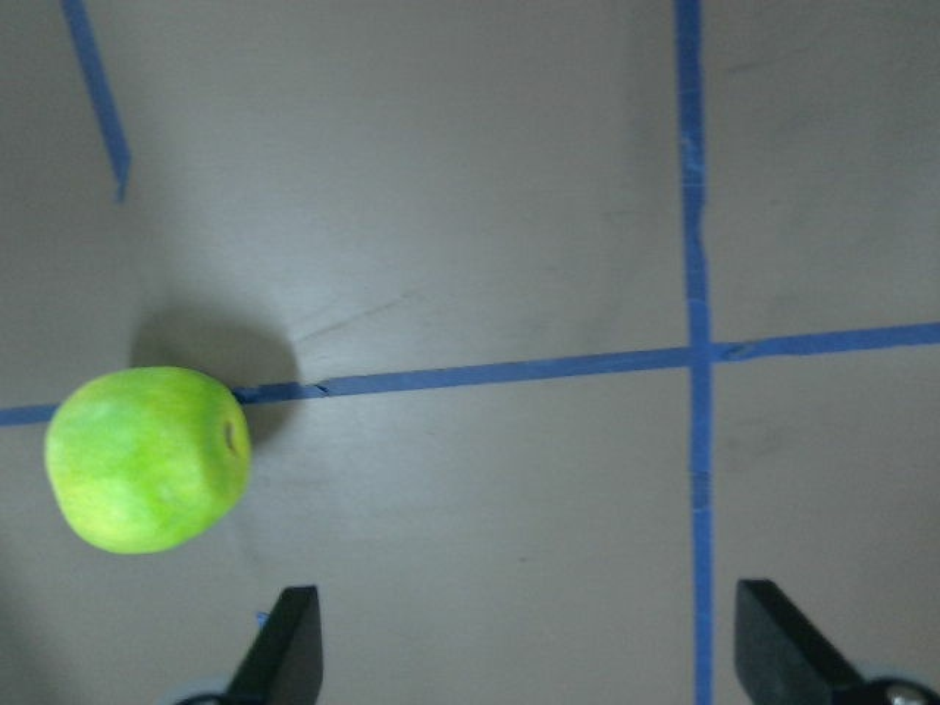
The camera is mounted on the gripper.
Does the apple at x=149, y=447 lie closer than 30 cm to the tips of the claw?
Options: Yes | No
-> Yes
